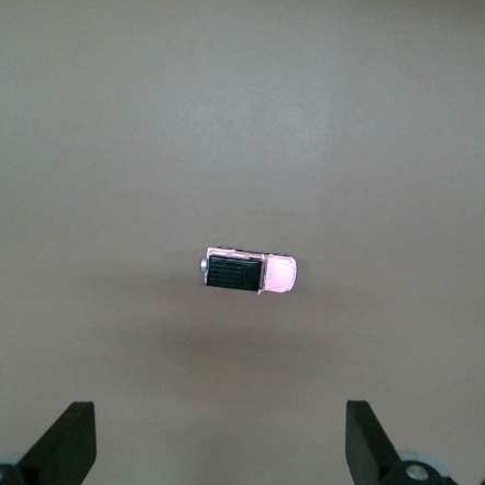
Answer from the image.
How far away does the small pink jeep toy sit from the point where this was shot?
[A] 56.9 centimetres
[B] 18.3 centimetres
[C] 32.3 centimetres
[D] 100.3 centimetres
[A]
Gripper aimed at the small pink jeep toy, within 3 centimetres?
[A] Yes
[B] No
[A]
